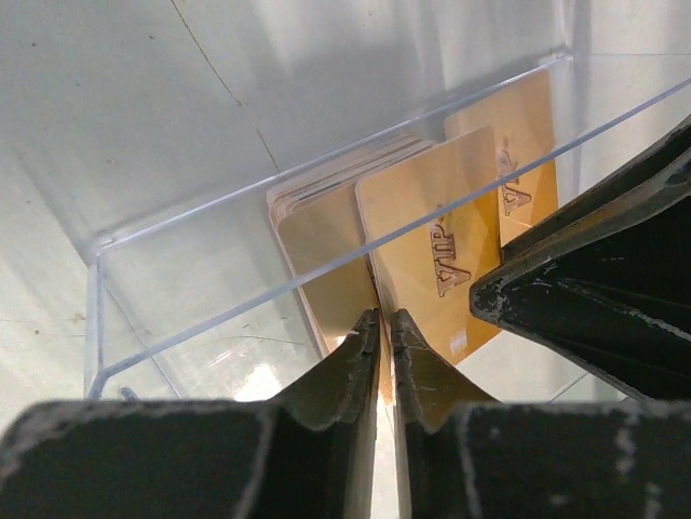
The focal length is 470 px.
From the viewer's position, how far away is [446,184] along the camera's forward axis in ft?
0.476

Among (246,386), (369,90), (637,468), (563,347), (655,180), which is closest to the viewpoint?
(637,468)

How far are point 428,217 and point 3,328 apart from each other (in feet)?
0.393

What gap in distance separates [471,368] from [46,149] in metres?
0.193

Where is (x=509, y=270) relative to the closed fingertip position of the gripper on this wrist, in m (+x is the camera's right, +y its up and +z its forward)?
(0.036, 0.016, -0.017)

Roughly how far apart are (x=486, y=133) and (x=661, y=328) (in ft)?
0.300

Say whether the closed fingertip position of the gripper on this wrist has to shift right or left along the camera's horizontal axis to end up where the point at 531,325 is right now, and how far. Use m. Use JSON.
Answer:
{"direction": "right", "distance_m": 0.044}

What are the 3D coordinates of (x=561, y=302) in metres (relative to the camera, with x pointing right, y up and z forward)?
(0.061, -0.012, 0.125)

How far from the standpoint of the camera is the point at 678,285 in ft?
0.334

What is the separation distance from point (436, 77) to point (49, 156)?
0.118 meters

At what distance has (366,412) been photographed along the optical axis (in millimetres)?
87

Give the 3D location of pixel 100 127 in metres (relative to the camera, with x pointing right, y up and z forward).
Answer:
(-0.061, 0.033, 0.122)

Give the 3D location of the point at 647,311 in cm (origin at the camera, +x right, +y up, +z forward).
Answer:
(7.5, -1.3, 10.9)

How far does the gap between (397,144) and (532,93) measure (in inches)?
2.69

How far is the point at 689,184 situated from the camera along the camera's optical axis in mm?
84

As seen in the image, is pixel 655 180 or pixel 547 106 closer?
pixel 655 180

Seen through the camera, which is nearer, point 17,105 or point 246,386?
point 17,105

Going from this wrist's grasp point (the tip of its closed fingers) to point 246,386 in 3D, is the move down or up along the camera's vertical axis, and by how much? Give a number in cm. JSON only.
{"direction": "down", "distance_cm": 2.7}

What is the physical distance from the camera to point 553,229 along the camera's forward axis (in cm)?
14.5

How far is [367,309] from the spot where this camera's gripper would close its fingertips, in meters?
0.007

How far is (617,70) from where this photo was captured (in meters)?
0.198

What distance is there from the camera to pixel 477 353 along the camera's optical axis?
0.227 meters

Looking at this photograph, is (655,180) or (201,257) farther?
(201,257)

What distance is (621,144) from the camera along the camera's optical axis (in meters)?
0.217

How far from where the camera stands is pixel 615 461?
0.030m

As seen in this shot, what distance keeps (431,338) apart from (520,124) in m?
0.092

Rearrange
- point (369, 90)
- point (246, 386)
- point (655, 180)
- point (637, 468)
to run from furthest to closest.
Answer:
point (246, 386), point (369, 90), point (655, 180), point (637, 468)
